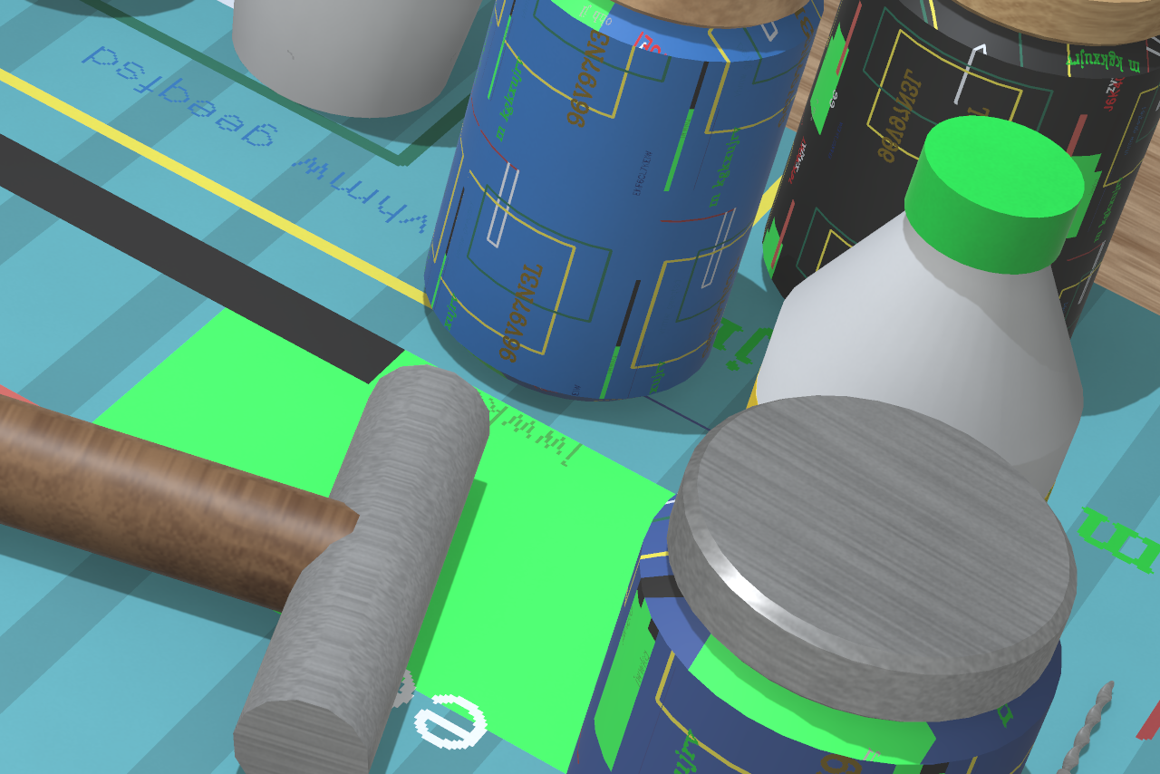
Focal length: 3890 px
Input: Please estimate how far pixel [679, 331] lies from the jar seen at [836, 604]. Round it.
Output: 22 centimetres
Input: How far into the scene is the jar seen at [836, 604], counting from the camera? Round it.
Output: 64 centimetres
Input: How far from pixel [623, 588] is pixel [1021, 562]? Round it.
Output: 17 centimetres
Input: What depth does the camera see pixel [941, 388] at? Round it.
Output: 70 centimetres
